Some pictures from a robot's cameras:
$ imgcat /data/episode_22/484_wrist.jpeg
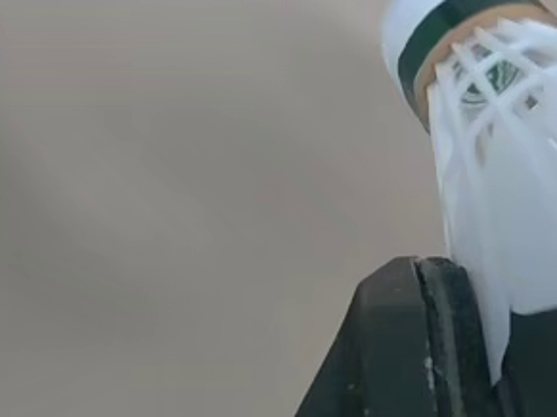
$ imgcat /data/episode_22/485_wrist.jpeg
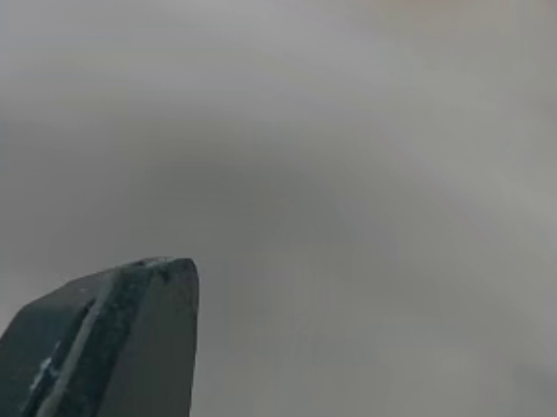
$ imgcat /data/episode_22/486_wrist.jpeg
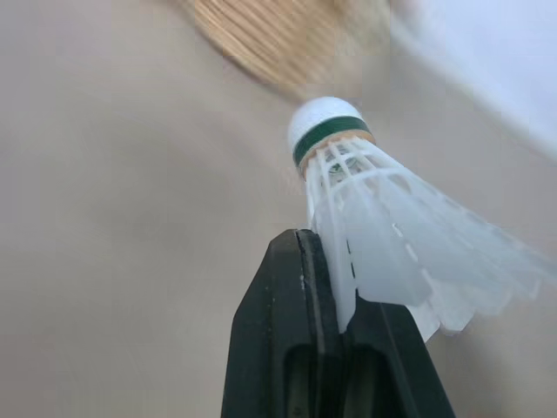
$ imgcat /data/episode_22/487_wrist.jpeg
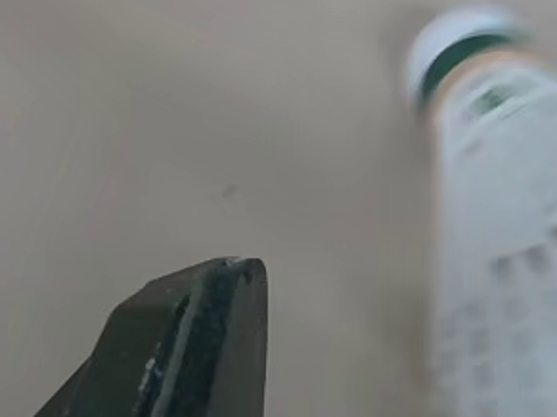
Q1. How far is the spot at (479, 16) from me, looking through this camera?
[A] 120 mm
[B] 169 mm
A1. B

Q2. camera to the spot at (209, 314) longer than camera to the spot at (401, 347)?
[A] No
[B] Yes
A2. A

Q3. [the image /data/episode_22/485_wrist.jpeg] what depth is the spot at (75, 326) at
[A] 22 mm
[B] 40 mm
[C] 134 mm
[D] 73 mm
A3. D

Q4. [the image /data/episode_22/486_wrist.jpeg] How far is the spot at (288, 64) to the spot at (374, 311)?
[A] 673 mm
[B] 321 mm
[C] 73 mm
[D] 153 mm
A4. B

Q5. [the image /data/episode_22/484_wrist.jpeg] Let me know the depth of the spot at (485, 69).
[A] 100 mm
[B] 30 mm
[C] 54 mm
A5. A

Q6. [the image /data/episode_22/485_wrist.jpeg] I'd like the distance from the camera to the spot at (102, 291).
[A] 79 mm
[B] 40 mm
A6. A

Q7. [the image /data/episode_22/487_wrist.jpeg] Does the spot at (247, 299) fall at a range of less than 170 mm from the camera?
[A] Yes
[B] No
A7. A

